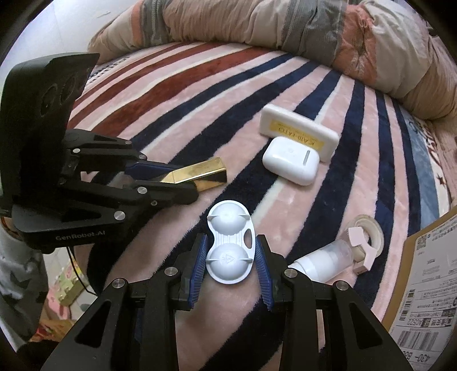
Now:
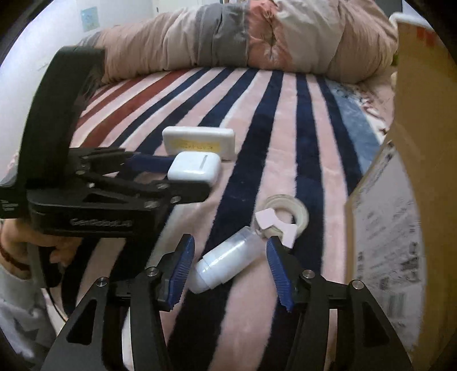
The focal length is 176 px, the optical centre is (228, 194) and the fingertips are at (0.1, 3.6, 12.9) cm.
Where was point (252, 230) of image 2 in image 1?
[346, 245]
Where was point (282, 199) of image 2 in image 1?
[368, 221]
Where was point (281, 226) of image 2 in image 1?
[365, 248]
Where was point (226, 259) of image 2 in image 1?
[321, 267]
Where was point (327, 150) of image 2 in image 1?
[400, 182]
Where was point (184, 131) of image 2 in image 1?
[288, 115]
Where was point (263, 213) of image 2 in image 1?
[354, 231]
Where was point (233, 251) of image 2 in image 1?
[328, 261]
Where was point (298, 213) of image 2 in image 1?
[377, 238]
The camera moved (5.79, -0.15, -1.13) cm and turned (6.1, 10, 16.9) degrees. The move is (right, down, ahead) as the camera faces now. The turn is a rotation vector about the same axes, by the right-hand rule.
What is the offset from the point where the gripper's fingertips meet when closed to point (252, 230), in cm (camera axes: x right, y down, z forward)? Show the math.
Same point in image 1: (346, 245)
Lens distortion: too large to triangulate
Depth ≈ 14.4 cm
Right of the camera = (x − centre x) × depth / focal length = (252 − 228) × 14.4 / 176 = 2.0 cm
Down from the camera = (y − centre y) × depth / focal length = (230 − 194) × 14.4 / 176 = 2.9 cm
From the fingertips = (right, down, depth) − fingertips = (2.0, 2.9, 14.4) − (0.1, 3.6, 12.9) = (1.9, -0.7, 1.5) cm
Between the fingers? no
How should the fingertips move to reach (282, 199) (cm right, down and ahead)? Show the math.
Same point in image 1: (368, 221)
Lens distortion: too large to triangulate
Depth ≈ 14.7 cm
Right of the camera ≈ 4.7 cm
Down from the camera ≈ 0.5 cm
From the fingertips = (right, down, depth) − fingertips = (4.7, 0.5, 14.7) − (0.1, 3.6, 12.9) = (4.6, -3.1, 1.8) cm
Between the fingers? no
